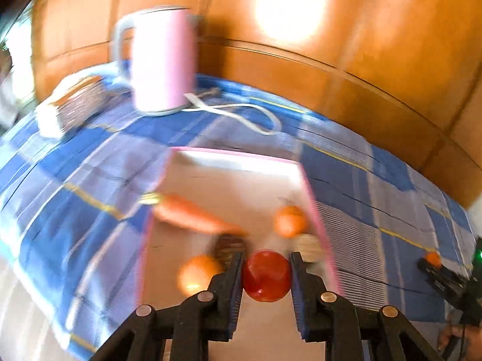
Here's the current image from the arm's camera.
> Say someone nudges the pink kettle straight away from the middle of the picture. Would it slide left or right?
left
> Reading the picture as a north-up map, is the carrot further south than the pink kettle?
yes
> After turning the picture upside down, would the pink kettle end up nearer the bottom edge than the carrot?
yes
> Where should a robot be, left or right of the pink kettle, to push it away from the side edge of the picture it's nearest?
left
